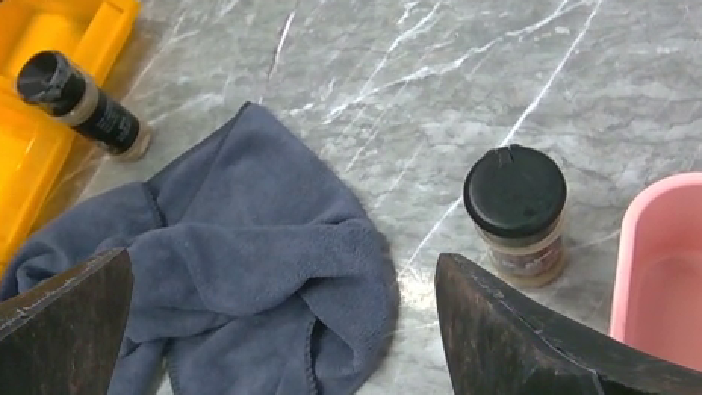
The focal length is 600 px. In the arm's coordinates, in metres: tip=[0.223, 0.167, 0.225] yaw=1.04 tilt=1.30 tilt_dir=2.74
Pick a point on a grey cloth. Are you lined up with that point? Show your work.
Grey cloth: at (244, 271)
Going straight down, the gripper lands at: (452, 364)
Offset right in the image ≈ -0.117 m
Offset up in the image ≈ 0.057 m
Image right, in the arm's axes = (cos(yaw), sin(yaw)) = (cos(1.04), sin(1.04)) = (0.506, 0.862)
Image up, in the arm's axes = (-sin(yaw), cos(yaw)) = (-0.862, 0.506)
Move = offset right × image right + offset up × image up = -0.117 × (0.506, 0.862) + 0.057 × (-0.862, 0.506) = (-0.108, -0.072) m
Goal = tip + move = (0.223, 0.167) + (-0.108, -0.072) = (0.115, 0.095) m
Distance to move = √((-0.108)² + (-0.072)²) = 0.130 m
Lined up (within 0.02 m)? 0.130 ≥ 0.02, so no
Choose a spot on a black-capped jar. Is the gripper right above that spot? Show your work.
Black-capped jar: at (516, 211)
Going straight down, the gripper lands at: (452, 364)
Offset right in the image ≈ 0.050 m
Offset up in the image ≈ 0.047 m
Image right, in the arm's axes = (cos(yaw), sin(yaw)) = (cos(1.04), sin(1.04)) = (0.506, 0.862)
Image up, in the arm's axes = (-sin(yaw), cos(yaw)) = (-0.862, 0.506)
Move = offset right × image right + offset up × image up = 0.050 × (0.506, 0.862) + 0.047 × (-0.862, 0.506) = (-0.015, 0.067) m
Goal = tip + move = (0.223, 0.167) + (-0.015, 0.067) = (0.208, 0.234) m
Distance to move = √((-0.015)² + 0.067²) = 0.069 m
Lined up (within 0.02 m)? 0.069 ≥ 0.02, so no
